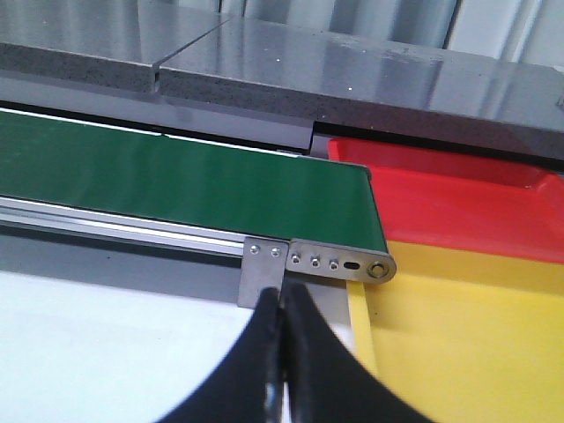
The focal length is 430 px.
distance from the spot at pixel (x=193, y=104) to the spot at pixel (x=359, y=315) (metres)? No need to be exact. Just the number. 0.41
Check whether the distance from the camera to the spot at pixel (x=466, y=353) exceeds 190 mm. Yes.
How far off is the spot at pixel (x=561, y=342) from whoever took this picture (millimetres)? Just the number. 361
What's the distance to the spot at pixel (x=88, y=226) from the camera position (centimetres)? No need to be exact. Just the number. 32
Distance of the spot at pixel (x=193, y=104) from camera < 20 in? No.
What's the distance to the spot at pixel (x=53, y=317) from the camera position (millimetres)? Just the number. 317
